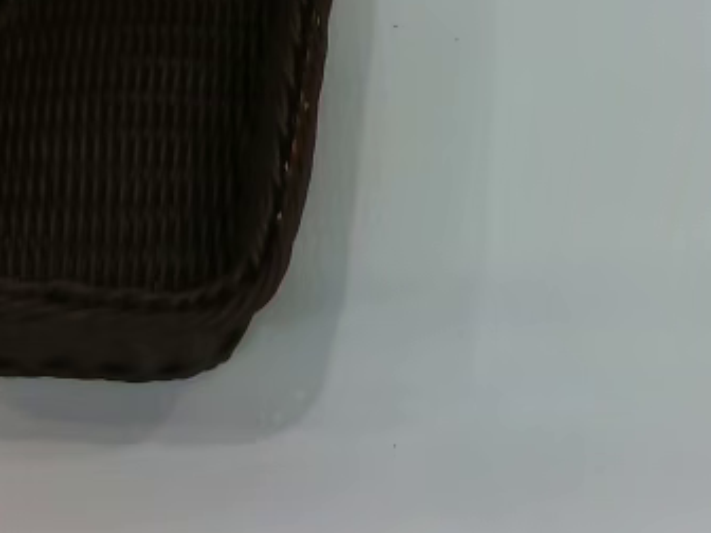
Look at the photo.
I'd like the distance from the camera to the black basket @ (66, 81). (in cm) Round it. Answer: It's 63 cm away.
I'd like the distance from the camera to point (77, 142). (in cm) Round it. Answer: It's 61 cm away.
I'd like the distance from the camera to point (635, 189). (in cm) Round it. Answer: It's 58 cm away.
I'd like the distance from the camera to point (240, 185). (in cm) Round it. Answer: It's 59 cm away.
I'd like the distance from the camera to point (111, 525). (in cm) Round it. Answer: It's 51 cm away.
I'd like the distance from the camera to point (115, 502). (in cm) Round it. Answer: It's 51 cm away.
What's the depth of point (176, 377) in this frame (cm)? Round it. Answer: 54 cm or so.
